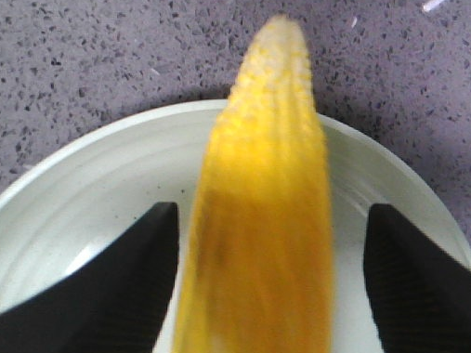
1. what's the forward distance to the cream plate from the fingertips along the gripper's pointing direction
0.041 m
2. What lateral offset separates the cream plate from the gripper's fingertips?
0.071 m to the left
